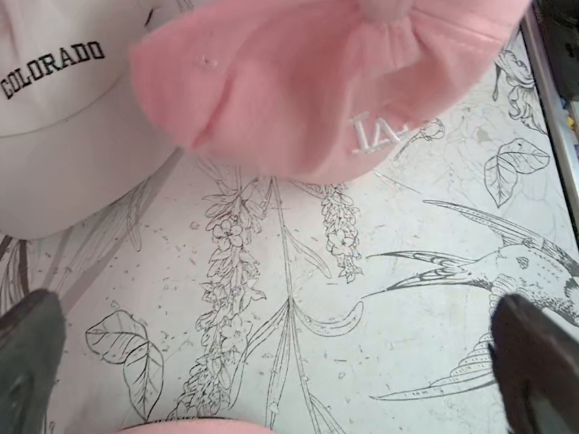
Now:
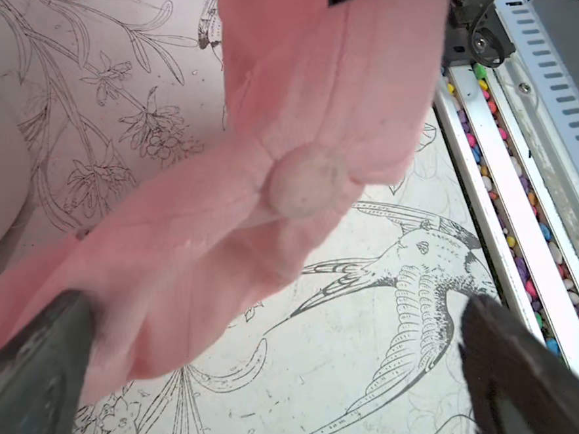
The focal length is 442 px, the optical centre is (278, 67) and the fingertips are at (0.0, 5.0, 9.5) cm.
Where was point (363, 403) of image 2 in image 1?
[447, 383]
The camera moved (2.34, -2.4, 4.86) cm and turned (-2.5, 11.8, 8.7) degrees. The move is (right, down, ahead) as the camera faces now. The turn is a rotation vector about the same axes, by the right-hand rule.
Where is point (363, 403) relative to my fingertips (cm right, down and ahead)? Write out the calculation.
In image 1: (447, 383)
Lens distortion: small
Corrected for the turn = (447, 383) rotated by (2.5, -11.8, -8.7) degrees = (386, 317)
Shift in y = 317 - 403 = -86 px
Pixels from centre = 317 - 67 = 250 px
Depth = (focal length * move down - pixels from centre * move ahead) / shift = (442 * (-2.4) - 250 * 4.86) / (-86) = (-1060.8 - 1215) / (-86) = -2275.8 / (-86) = 26.5 cm
Right of the camera: about 5.1 cm
Down from the camera: about 18.9 cm
From the fingertips = (right, down, depth) - fingertips = (5.1, 18.9, 26.5) - (0.0, 5.0, 9.5) = (5.1, 13.9, 17.0) cm
Between the fingers? no
